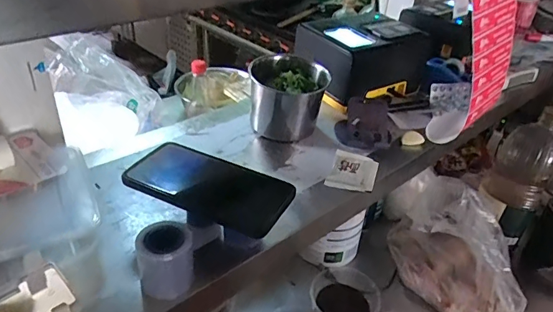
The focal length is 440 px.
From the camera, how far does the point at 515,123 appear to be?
103.5 centimetres

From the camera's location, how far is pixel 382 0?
0.947 m

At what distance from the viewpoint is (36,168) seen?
1.491 ft

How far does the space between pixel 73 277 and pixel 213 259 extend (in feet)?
0.452

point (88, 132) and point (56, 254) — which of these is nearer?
point (56, 254)

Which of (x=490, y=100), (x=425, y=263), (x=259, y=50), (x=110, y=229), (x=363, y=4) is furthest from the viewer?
(x=259, y=50)

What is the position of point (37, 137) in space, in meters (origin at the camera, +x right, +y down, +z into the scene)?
(-0.270, -0.021, 0.493)

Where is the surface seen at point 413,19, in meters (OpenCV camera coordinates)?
(0.246, -0.245, 0.787)

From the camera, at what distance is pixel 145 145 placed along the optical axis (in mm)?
611

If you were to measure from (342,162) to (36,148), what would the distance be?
366 millimetres

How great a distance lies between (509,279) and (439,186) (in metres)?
0.201

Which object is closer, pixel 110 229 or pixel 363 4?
pixel 110 229

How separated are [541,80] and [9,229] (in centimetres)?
91.1

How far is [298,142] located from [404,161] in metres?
0.151

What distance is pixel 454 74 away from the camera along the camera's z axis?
74.3 centimetres

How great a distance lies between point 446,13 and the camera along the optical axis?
79.2cm

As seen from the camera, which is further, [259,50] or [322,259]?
[259,50]

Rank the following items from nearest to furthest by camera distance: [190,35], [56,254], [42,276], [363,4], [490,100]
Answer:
1. [42,276]
2. [56,254]
3. [490,100]
4. [363,4]
5. [190,35]

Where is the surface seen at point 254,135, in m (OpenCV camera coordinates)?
(-0.032, -0.029, 0.630)

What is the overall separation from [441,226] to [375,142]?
167 mm

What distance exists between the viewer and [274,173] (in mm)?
575

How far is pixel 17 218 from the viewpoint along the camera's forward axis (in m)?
0.406

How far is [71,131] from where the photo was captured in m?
0.717
